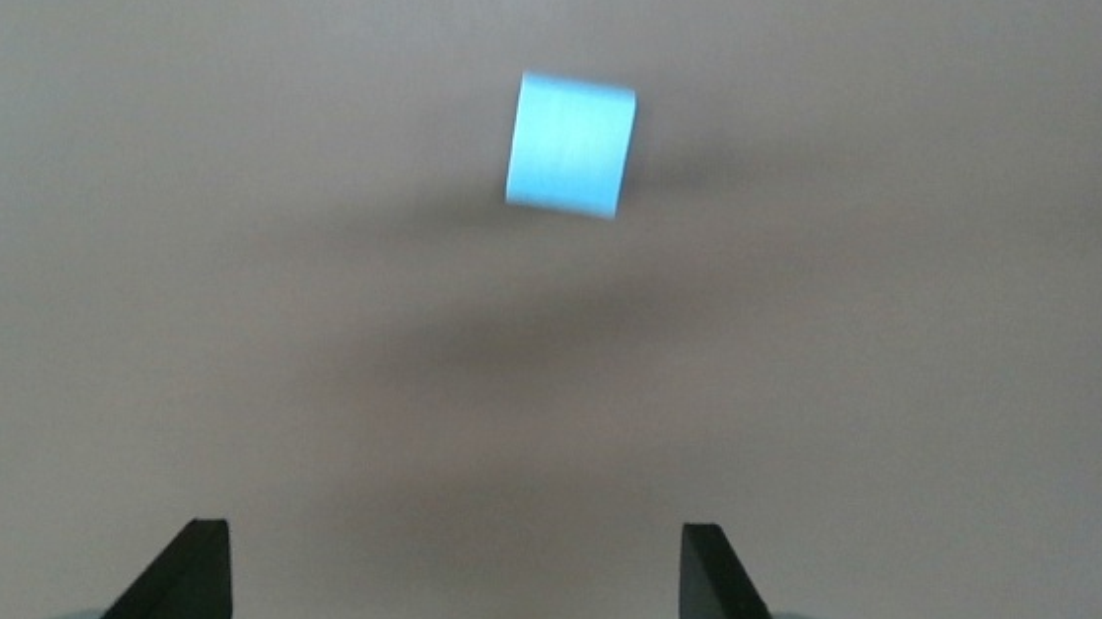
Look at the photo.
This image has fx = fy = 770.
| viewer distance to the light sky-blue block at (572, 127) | 0.415 m |
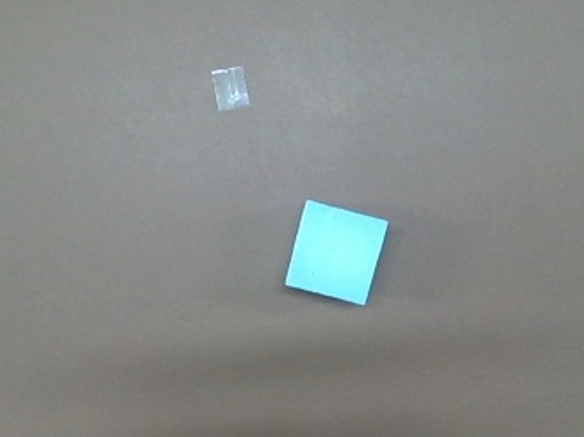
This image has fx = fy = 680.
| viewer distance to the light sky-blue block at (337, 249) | 0.494 m |
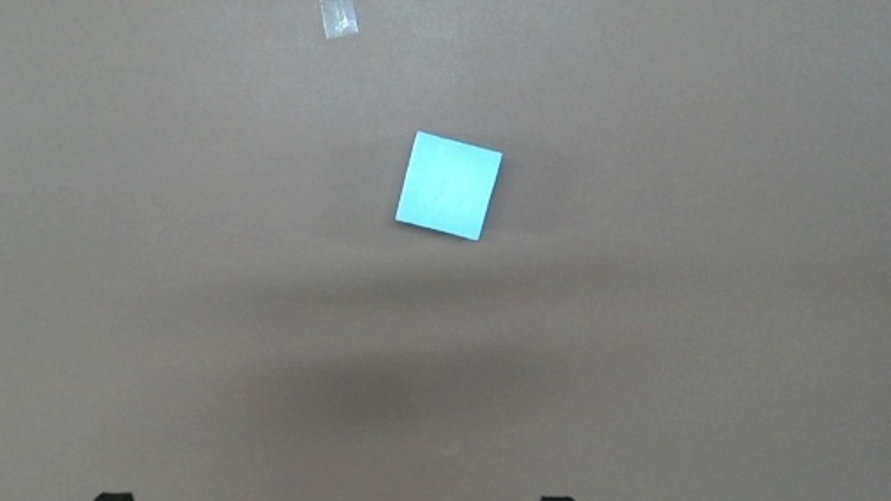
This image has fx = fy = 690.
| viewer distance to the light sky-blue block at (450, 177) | 0.482 m |
